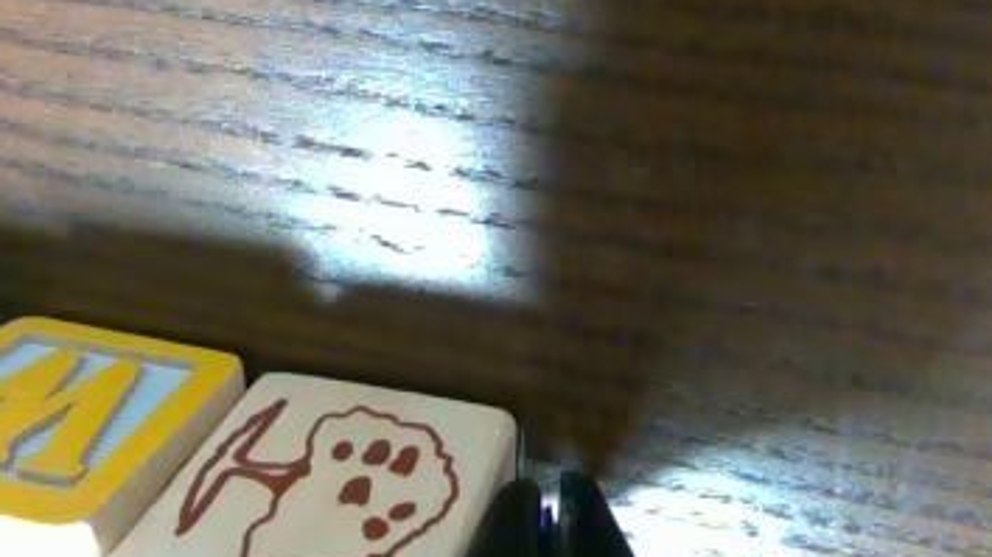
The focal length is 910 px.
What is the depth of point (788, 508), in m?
0.096
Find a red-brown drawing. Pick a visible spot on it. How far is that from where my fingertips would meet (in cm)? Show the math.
Where the fingertips would meet: at (527, 553), depth ≈ 9.5 cm
Red-brown drawing: at (365, 491), depth ≈ 8.7 cm
Ahead = object depth - fingertip depth = 8.7 - 9.5 = -0.8 cm
Right of the fingertips ≈ -1.5 cm
Down from the fingertips ≈ -0.9 cm
Distance = √(ahead² + right² + down²) = √((-0.8)² + (-1.5)² + (-0.9)²) = 1.9 cm
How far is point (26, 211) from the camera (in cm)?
10.2
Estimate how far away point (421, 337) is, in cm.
9.7
